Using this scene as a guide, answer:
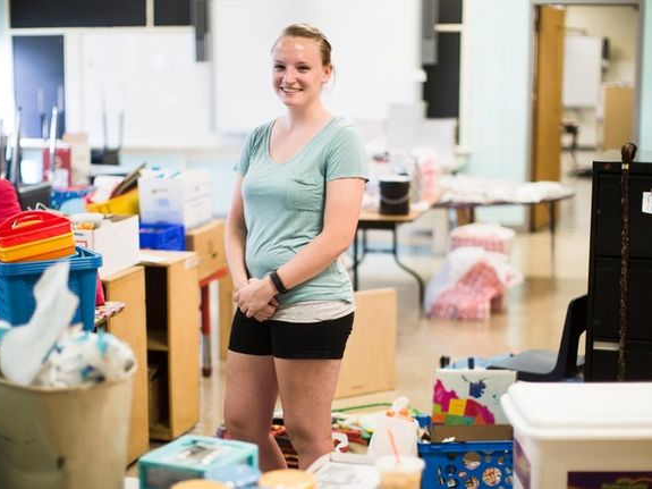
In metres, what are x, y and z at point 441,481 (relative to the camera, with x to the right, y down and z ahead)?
(0.36, 0.74, 3.43)

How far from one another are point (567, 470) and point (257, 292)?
34.6 inches

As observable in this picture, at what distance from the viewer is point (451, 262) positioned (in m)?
6.70

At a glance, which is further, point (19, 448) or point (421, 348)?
point (421, 348)

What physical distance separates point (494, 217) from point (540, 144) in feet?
2.56

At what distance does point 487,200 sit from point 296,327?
183 inches

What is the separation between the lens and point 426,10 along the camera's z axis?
9.00 m

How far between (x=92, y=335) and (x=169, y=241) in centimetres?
277

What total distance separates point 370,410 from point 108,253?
1.54 m

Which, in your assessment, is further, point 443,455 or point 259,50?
point 259,50

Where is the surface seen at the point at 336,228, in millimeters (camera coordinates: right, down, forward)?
(25, -39, 2681)

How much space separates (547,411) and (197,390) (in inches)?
101

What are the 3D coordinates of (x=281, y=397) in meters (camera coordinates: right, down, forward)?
(-0.11, 0.39, 2.79)

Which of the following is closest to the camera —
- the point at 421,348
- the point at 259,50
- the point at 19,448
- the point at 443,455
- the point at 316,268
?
the point at 19,448

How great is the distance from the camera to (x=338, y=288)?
2762mm

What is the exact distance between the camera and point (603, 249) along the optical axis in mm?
3346

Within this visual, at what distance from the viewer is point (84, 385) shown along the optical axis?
70.9 inches

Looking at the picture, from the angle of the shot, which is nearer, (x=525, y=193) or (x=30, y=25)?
(x=525, y=193)

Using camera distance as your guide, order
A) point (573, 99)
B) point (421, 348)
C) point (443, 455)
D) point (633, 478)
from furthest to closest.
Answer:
1. point (573, 99)
2. point (421, 348)
3. point (443, 455)
4. point (633, 478)

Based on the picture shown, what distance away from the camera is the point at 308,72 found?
2.71 m

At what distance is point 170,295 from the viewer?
13.9 feet

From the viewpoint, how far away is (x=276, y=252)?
274 cm

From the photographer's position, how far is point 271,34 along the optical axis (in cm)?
929
